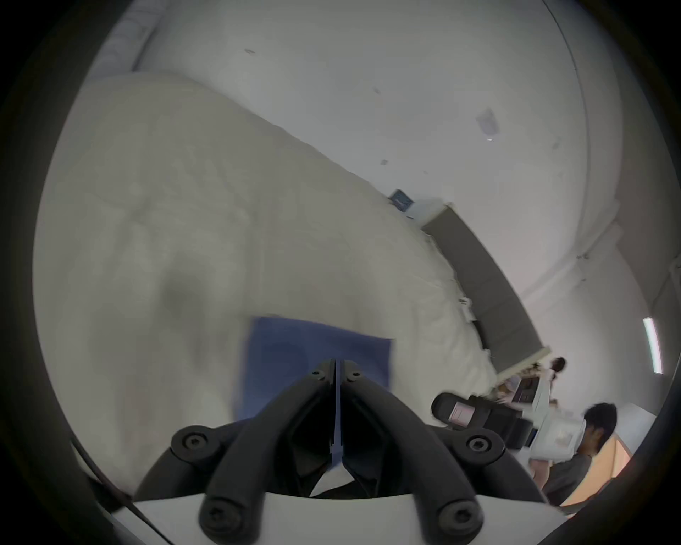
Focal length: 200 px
Can you tell how far the spot at <450, 233> is from the camera (centimetres)? Number only.
=> 124.3
Depth to the spot at <199, 304>, please. (Unit: centimetres) Number only.
=> 17.5
How far away does the spot at <230, 321> sit from the point where this was shot (centimetres)? Number only.
=> 19.1
Tell me how far it is between the spot at <230, 321> and the spot at <479, 185>. (Unit: centimetres) Number only.
=> 181.8
Estimate the distance that separates the spot at <450, 233> and the spot at <508, 331>. (Unit: centimetres) Number only.
=> 74.9
So which is further, the spot at <508, 331> or the spot at <479, 185>?
=> spot at <479, 185>
How far do you reckon the spot at <199, 304> is from the spot at <448, 225> (centimetres)? Number only.
=> 147.9
Give me the depth of the spot at <448, 225>. (Unit: centimetres) Number only.
=> 127.9
